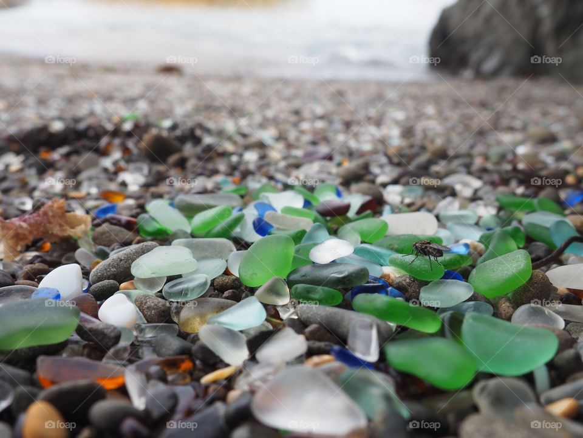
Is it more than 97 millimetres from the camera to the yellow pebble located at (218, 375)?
yes

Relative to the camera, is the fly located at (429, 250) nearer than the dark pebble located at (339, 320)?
no

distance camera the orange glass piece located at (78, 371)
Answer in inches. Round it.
The depth is 5 inches.

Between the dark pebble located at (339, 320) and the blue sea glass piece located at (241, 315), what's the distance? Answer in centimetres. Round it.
They're about 2 centimetres apart.

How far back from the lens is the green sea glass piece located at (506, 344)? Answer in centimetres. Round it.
About 13 centimetres.

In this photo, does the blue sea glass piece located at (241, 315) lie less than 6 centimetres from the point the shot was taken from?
no

